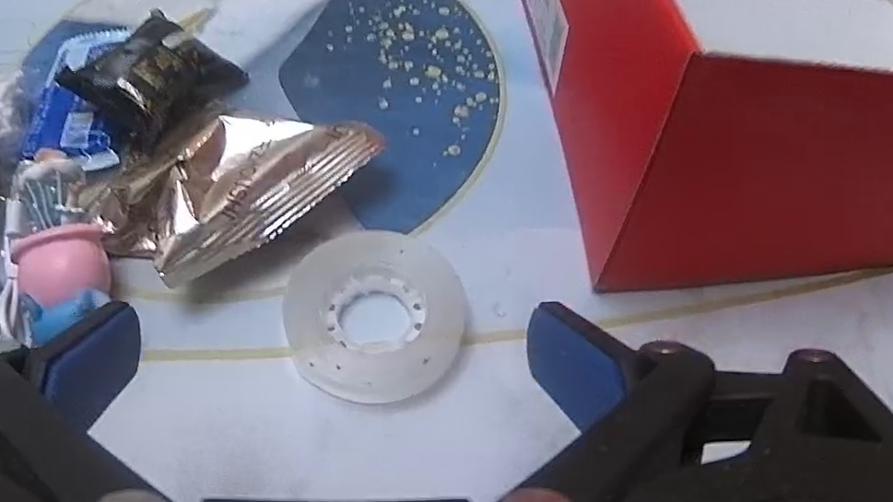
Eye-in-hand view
Which direction, left or right, in the image should the black snack packet at pixel (134, 105) be carried to place it onto the tape roll? -> Right.
Picture this frame reflected across its vertical center line. On which side of the black snack packet at pixel (134, 105), left or right, does the tape roll land? -> Left.
Suppose a gust pushed the gold foil packet at pixel (231, 180) rightward in the camera's view. Would that bring it nearer to the blue wipes packet at pixel (67, 125) side to side? -> No.
Suppose the picture is shown in a mirror. Does the gold foil packet at pixel (231, 180) then appear on the right? -> Yes.
In a y-up frame laid over the photo, is the y component of the offset vector from the tape roll toward the blue wipes packet at pixel (67, 125) positive or negative? -> Positive.
